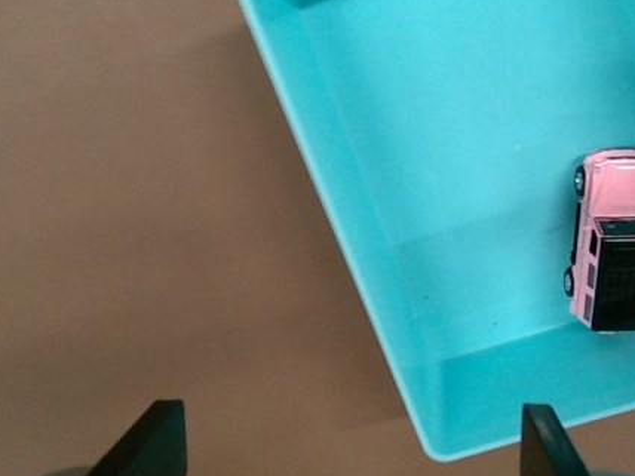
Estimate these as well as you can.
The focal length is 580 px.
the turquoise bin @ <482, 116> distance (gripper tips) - 0.278 metres.
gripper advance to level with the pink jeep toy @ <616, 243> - 0.213 metres.
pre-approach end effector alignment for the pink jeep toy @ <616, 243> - Right by 0.157 metres, up by 0.012 metres.
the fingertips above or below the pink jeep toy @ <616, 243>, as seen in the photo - Below.
